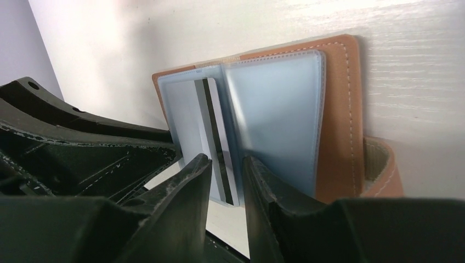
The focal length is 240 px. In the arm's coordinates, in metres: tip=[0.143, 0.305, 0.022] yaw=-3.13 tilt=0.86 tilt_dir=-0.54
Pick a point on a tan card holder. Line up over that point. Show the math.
Tan card holder: pixel (357, 172)
Going straight down, the gripper lands at: (230, 157)
Offset right in the picture ≈ 0.070 m
Offset up in the picture ≈ 0.021 m, ignoring height (the point only appears below the landing spot because of the viewpoint)
Picture right, in the arm's axes = (cos(yaw), sin(yaw)) = (cos(-3.13), sin(-3.13)) = (-1.000, -0.012)
Picture up, in the arm's axes = (-sin(yaw), cos(yaw)) = (0.012, -1.000)
Move = offset right * picture right + offset up * picture up = 0.070 * (-1.000, -0.012) + 0.021 * (0.012, -1.000) = (-0.070, -0.022) m
New position = tip + move = (0.143, 0.305) + (-0.070, -0.022) = (0.073, 0.283) m
Distance to move = sqrt((-0.070)^2 + (-0.022)^2) = 0.073 m
Lined up before moving (within 0.02 m)? 0.073 >= 0.02, so no
